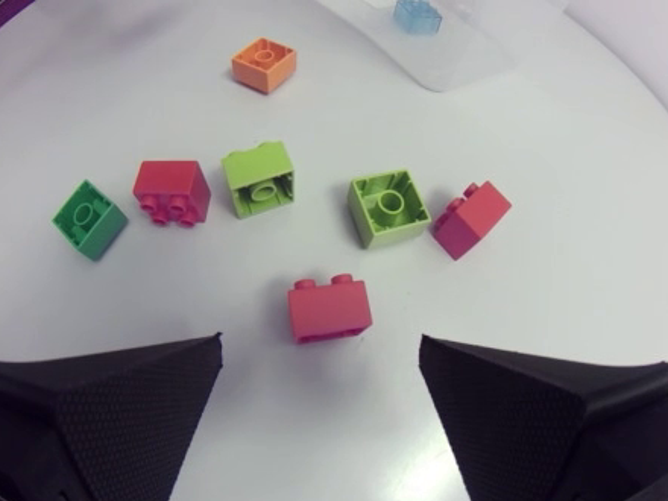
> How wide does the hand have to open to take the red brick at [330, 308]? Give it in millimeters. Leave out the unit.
22
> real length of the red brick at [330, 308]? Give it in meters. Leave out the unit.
0.031
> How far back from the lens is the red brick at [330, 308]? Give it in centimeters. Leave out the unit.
13.5
